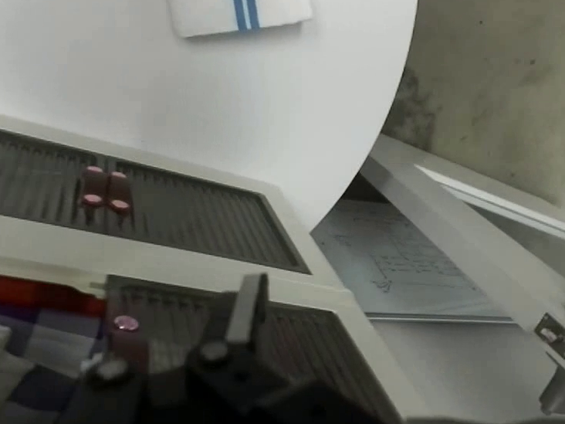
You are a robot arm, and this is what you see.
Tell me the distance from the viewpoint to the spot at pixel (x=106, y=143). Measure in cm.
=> Roughly 67.5 centimetres.
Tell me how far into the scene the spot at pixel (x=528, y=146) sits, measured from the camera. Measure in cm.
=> Roughly 179.0 centimetres.
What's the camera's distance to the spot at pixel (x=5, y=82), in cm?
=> Roughly 62.9 centimetres.
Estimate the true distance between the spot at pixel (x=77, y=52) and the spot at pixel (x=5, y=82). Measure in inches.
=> Roughly 3.2 inches.
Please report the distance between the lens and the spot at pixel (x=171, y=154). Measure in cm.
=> Roughly 70.7 centimetres.
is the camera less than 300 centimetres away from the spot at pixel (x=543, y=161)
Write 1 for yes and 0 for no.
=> 1
